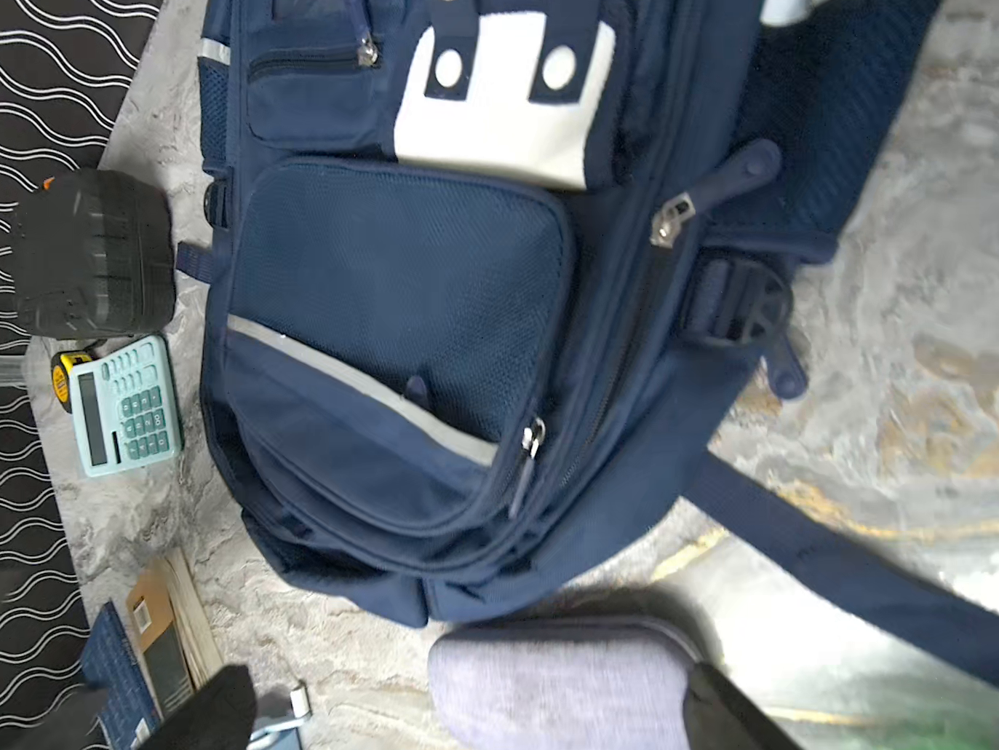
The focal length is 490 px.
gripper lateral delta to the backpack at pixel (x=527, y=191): right: 20 millimeters
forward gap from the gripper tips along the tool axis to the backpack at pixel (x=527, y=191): 147 millimeters
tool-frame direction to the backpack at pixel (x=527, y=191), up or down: up
